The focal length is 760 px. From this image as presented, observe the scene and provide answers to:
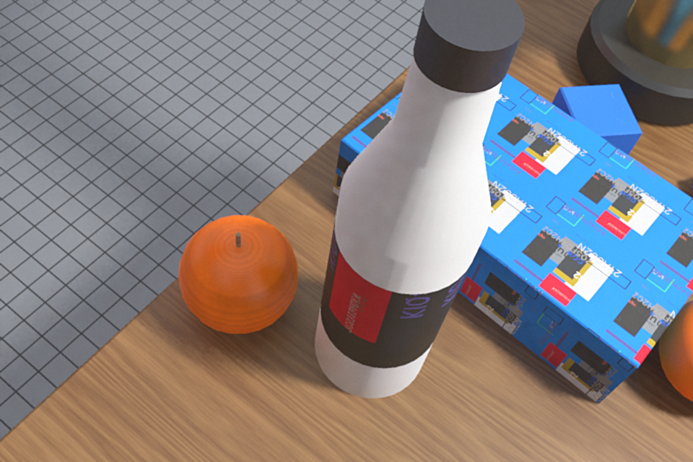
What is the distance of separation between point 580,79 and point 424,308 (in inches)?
11.89

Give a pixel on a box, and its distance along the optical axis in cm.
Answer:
(569, 240), 40.3 cm

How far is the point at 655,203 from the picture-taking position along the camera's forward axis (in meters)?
0.423

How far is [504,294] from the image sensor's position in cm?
40.7

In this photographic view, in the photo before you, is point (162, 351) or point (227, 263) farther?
point (162, 351)

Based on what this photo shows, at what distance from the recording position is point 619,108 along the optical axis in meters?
0.475

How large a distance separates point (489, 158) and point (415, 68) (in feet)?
0.666

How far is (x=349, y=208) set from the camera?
0.288 meters

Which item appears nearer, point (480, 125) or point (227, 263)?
point (480, 125)

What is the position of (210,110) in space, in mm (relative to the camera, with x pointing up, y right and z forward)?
(206, -233, 1299)

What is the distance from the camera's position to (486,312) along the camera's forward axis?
43.0 cm

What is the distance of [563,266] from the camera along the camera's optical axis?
0.394 m

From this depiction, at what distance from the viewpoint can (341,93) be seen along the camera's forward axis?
135.4cm

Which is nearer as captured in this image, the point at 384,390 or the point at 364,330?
the point at 364,330

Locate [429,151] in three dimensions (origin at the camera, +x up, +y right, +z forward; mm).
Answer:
(26, 27, 251)

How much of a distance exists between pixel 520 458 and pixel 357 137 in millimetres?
192

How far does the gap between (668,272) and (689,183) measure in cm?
12.9

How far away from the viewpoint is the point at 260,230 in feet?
1.254
